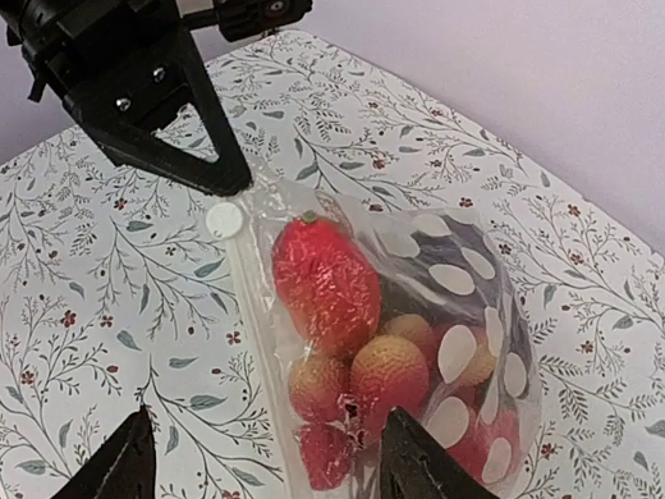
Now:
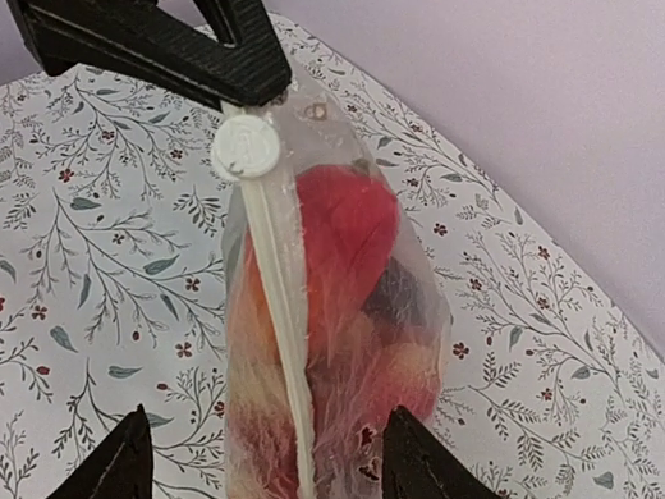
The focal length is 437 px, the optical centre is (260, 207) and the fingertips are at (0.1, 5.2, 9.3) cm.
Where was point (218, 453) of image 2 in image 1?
[267, 425]
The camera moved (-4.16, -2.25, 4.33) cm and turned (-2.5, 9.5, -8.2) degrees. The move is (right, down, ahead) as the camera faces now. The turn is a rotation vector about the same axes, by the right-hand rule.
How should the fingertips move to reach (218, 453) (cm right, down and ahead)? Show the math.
Same point in image 1: (267, 425)
Lens distortion: too large to triangulate
Depth by eye ≈ 28.7 cm
Right of the camera ≈ -3.1 cm
Down from the camera ≈ 18.2 cm
From the fingertips = (right, down, depth) - fingertips = (-3.1, 18.2, 28.7) - (0.1, 5.2, 9.3) = (-3.2, 13.0, 19.4) cm
Would closing now pinch that exact spot? no
